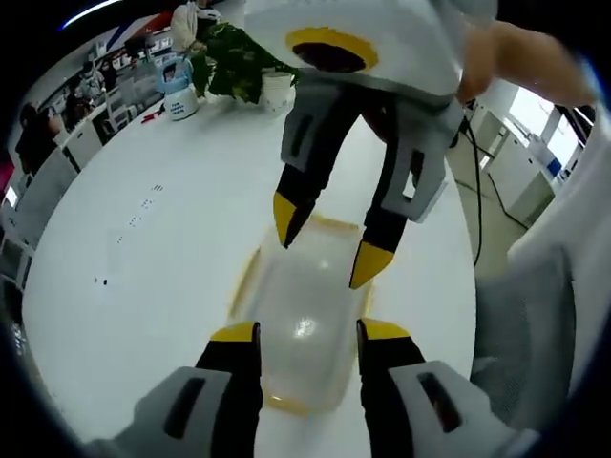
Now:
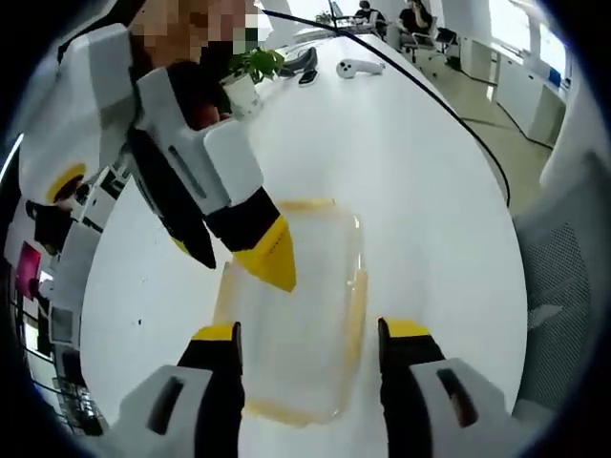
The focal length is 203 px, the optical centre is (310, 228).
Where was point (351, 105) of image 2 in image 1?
[370, 142]
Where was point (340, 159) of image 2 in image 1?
[351, 189]
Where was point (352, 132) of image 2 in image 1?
[366, 168]
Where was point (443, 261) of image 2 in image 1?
[416, 298]
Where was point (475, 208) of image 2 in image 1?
[450, 264]
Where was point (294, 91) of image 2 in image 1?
hidden
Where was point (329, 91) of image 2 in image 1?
hidden
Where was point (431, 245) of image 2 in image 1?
[410, 283]
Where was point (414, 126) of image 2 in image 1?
hidden
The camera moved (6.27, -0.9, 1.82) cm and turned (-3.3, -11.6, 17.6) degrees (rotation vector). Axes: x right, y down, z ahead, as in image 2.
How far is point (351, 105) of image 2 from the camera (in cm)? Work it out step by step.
In image 1: (370, 142)
Lens distortion: too large to triangulate
Depth by eye ≈ 36.4 cm
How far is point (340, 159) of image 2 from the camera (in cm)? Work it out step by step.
In image 1: (351, 189)
Lens distortion: small
Without the rotation = (351, 189) rotated by (3.3, 11.6, -17.6) degrees = (379, 156)
Shift in x = 379 - 340 = 39 px
Pixels from centre = 379 - 310 = 69 px
Depth = (focal length · move right - pixels from centre · move ahead) / shift = (203 · 6.27 - 69 · 1.82) / 39 = (1272.81 - 125.58) / 39 = 1147.23 / 39 = 29.4 cm
